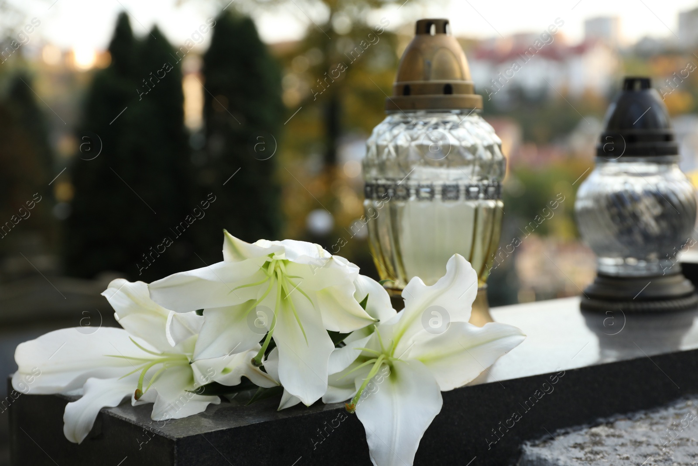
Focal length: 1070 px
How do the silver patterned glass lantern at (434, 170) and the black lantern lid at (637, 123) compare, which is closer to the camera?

The silver patterned glass lantern.

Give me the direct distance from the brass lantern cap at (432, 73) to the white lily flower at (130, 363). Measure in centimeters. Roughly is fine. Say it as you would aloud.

Thirty-seven centimetres.

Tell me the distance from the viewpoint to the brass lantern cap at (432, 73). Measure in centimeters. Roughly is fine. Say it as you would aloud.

Ninety-five centimetres.

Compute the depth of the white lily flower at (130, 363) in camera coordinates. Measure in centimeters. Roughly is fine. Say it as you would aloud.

Eighty-one centimetres.

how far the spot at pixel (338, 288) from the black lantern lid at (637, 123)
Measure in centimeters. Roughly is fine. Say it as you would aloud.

Fifty centimetres.

